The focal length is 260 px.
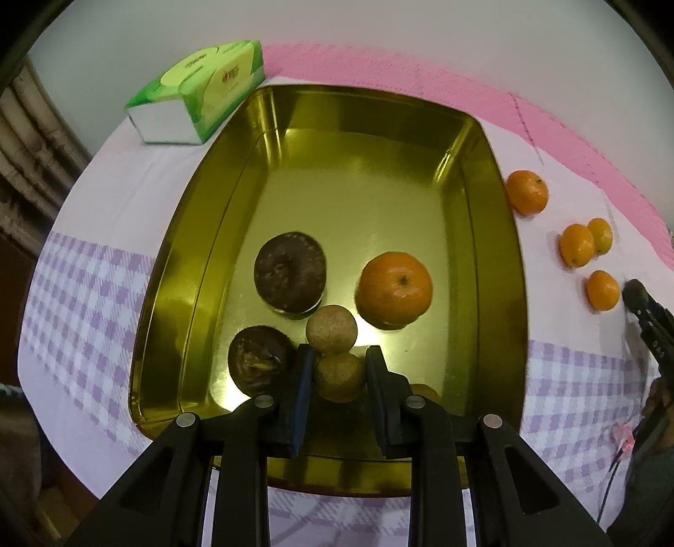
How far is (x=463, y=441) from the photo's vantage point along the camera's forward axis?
0.061 metres

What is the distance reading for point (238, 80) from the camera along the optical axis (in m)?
0.185

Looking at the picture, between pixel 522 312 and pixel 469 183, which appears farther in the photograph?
pixel 469 183

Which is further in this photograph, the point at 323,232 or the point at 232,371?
the point at 323,232

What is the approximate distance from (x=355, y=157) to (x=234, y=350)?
15.8cm

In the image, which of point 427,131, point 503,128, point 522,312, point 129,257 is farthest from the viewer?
point 503,128

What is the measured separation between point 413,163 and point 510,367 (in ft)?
0.525

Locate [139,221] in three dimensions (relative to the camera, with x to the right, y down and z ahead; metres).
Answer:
(-0.159, -0.051, 0.158)

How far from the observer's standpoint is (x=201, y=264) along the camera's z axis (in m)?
0.138

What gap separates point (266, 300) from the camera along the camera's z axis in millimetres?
129

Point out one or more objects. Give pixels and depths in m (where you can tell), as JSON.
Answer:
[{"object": "gold tin", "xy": [497, 261], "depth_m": 0.128}, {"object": "dark brown fruit", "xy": [290, 272], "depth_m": 0.121}, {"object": "sleeve", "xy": [651, 497]}, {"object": "cloth-covered bench", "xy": [105, 236]}, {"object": "large orange", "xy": [394, 288], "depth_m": 0.119}]

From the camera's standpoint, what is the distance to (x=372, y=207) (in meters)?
0.166

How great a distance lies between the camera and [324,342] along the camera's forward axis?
0.368 feet

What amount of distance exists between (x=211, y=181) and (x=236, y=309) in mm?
78

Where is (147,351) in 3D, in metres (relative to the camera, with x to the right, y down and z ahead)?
(-0.087, 0.031, 0.093)

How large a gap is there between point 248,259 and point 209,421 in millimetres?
103

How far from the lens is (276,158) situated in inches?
7.00

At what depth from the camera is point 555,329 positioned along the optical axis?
0.469ft
